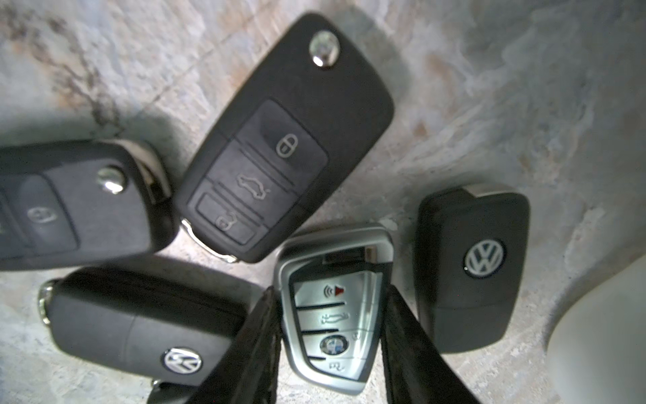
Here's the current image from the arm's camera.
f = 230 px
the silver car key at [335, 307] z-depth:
7.9 centimetres.
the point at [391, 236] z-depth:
8.6 centimetres.
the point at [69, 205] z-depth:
6.0 centimetres.
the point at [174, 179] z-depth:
7.4 centimetres.
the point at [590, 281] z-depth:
10.1 centimetres.
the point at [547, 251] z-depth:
9.4 centimetres.
